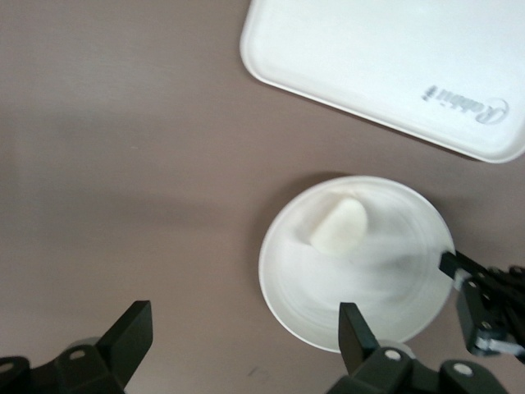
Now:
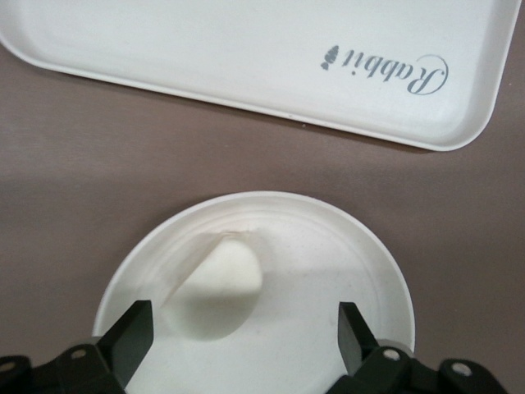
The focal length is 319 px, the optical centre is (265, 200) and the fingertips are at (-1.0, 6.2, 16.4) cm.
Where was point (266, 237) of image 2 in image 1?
[367, 199]
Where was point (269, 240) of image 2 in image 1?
[369, 200]
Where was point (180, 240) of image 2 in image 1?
[317, 196]
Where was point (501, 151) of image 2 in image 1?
out of view
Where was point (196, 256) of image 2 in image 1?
[326, 203]
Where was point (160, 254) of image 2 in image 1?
[305, 202]
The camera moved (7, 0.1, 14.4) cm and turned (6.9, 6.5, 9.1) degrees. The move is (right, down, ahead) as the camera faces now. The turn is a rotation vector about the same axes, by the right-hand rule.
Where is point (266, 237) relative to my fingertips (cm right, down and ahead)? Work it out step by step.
In image 1: (367, 199)
Lens distortion: small
Without the rotation = (367, 199) rotated by (-6.9, -6.5, -9.1) degrees = (330, 224)
Shift in x = 330 - 266 = 64 px
Pixels from centre = 330 - 265 = 65 px
Depth = (focal length * move right - pixels from centre * move ahead) / shift = (319 * 7 - 65 * 14.4) / 64 = (2233 - 936) / 64 = 1297 / 64 = 20.3 cm
Right of the camera = (x - centre x) * depth / focal length = (266 - 265) * 20.3 / 319 = 0.1 cm
Down from the camera = (y - centre y) * depth / focal length = (237 - 200) * 20.3 / 319 = 2.4 cm
From the fingertips = (right, down, depth) - fingertips = (0.1, 2.4, 20.3) - (-1.0, 6.2, 16.4) = (1.1, -3.8, 3.9) cm
Between the fingers? no
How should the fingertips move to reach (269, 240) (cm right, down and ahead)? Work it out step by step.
In image 1: (369, 200)
Lens distortion: small
Without the rotation = (369, 200) rotated by (-6.9, -6.5, -9.1) degrees = (332, 225)
Shift in x = 332 - 269 = 63 px
Pixels from centre = 332 - 265 = 67 px
Depth = (focal length * move right - pixels from centre * move ahead) / shift = (319 * 7 - 67 * 14.4) / 63 = (2233 - 964.8) / 63 = 1268.2 / 63 = 20.1 cm
Right of the camera = (x - centre x) * depth / focal length = (269 - 265) * 20.1 / 319 = 0.3 cm
Down from the camera = (y - centre y) * depth / focal length = (240 - 200) * 20.1 / 319 = 2.5 cm
From the fingertips = (right, down, depth) - fingertips = (0.3, 2.5, 20.1) - (-1.0, 6.2, 16.4) = (1.3, -3.7, 3.7) cm
Between the fingers? no
